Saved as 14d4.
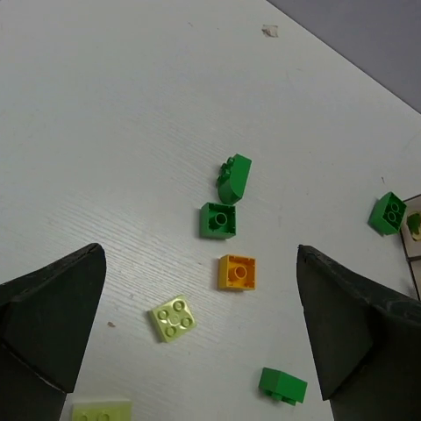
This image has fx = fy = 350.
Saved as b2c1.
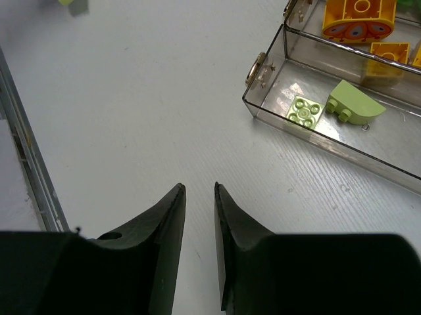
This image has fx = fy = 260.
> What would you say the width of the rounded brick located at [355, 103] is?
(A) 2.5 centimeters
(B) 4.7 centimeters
(B) 4.7 centimeters
